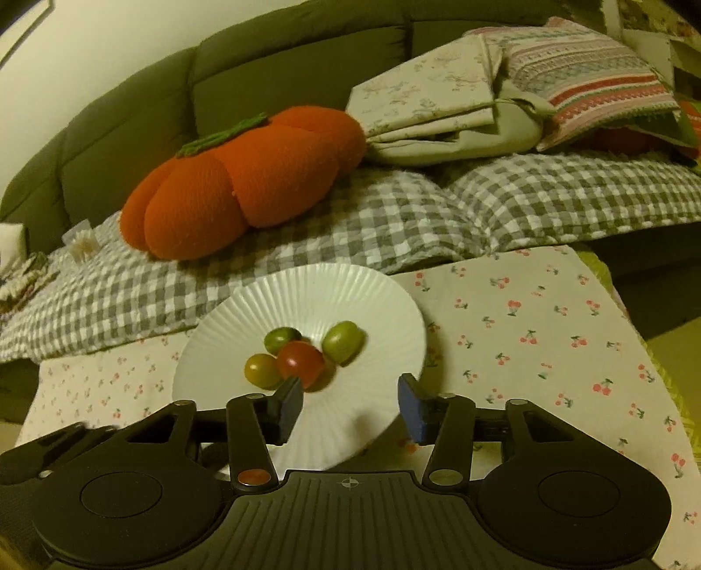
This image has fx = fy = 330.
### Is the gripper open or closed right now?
It's open.

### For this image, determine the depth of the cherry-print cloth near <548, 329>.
9.5 inches

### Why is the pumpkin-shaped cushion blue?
The pumpkin-shaped cushion isn't blue; it's orange with a green stem.

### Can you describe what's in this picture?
A black gripper is in front of a white plate holding a few small red, green and yellowish tomato-like fruits on a cherry-print cloth, with a pumpkin-shaped cushion and other cushions and fabrics on a green sofa behind.

